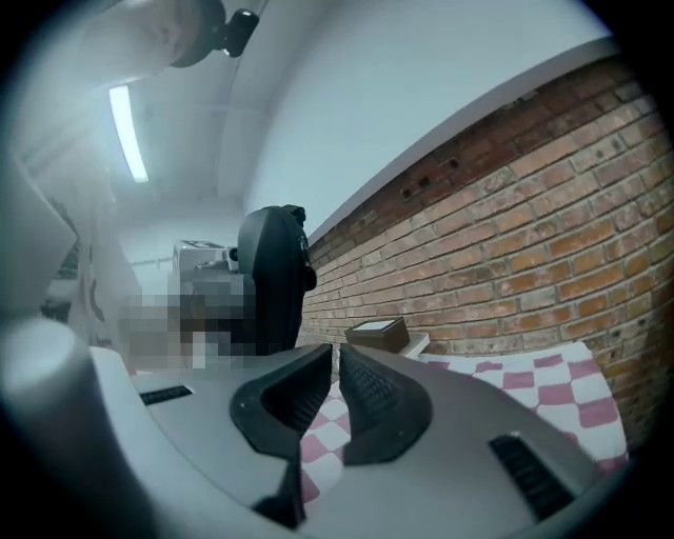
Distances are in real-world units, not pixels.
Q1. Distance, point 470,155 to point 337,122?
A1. around 53.4 cm

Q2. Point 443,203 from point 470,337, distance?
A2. around 45.0 cm

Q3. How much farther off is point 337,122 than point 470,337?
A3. around 12.8 cm

